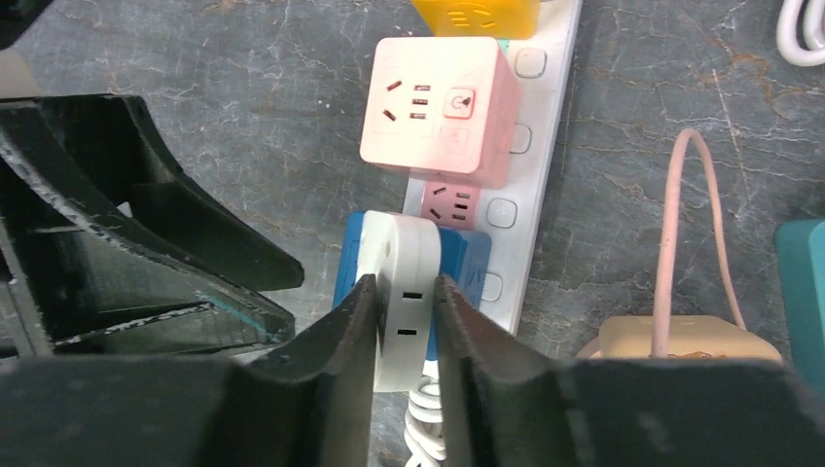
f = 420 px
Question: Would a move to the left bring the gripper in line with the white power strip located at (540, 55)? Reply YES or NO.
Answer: NO

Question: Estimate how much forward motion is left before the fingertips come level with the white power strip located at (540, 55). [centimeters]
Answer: 13.6 cm

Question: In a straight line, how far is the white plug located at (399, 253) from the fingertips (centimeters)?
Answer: 1.8 cm

